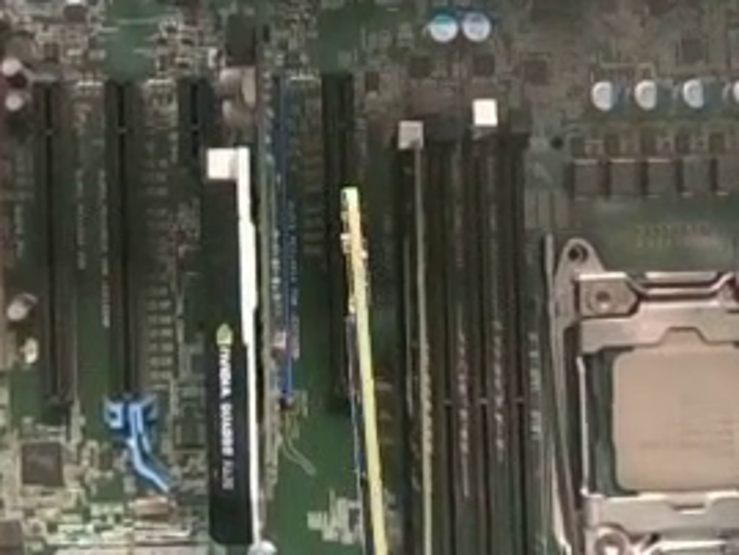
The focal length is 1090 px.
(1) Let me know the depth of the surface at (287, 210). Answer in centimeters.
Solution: 31.1 cm
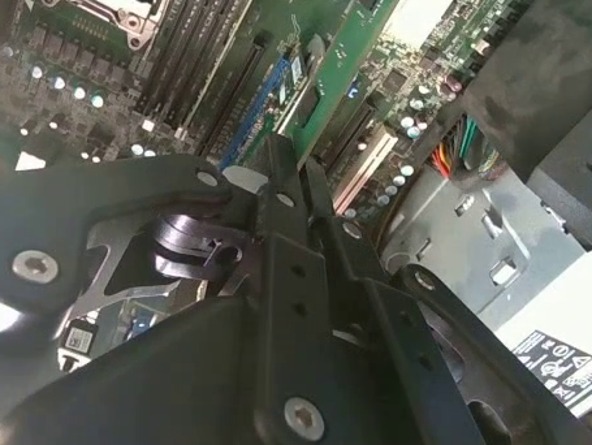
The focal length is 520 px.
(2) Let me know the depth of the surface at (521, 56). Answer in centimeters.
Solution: 27.1 cm
